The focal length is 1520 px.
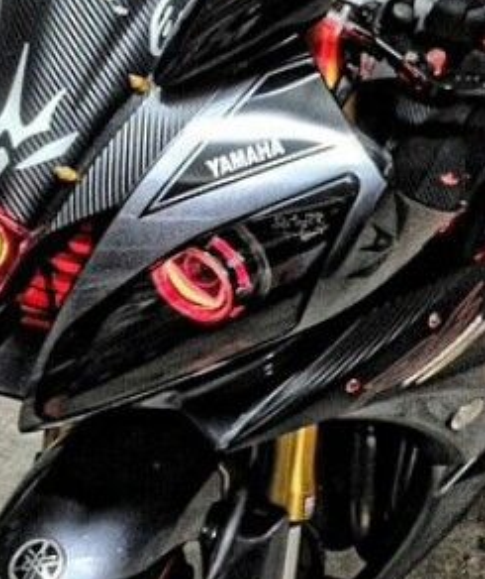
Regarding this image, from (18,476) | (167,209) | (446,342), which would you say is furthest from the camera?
(18,476)

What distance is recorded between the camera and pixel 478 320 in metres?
1.62

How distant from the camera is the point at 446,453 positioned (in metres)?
1.66

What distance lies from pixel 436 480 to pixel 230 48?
617mm

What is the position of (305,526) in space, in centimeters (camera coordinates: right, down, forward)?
(6, 24, 153)

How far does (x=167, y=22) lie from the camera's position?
127cm

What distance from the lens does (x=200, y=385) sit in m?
1.34

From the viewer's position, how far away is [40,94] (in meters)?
1.28

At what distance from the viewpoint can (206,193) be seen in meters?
1.22

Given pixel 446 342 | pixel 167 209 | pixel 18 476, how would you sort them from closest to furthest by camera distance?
pixel 167 209 < pixel 446 342 < pixel 18 476

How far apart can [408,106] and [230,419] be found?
357 millimetres

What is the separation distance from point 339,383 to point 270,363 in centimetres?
7

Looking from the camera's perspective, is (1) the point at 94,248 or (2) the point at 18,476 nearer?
(1) the point at 94,248

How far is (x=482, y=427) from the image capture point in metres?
1.73

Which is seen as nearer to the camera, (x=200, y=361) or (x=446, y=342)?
(x=200, y=361)

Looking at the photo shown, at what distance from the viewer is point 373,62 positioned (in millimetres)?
1412

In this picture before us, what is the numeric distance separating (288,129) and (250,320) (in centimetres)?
16

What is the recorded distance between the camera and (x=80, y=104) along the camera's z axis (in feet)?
4.17

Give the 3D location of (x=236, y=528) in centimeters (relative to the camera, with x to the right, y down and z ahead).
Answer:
(-1, 23, 146)

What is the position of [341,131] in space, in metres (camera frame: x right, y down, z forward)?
(0.08, -0.13, 1.25)

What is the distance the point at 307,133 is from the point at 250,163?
55 mm

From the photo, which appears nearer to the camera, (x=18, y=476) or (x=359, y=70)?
(x=359, y=70)

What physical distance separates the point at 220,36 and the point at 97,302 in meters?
0.24
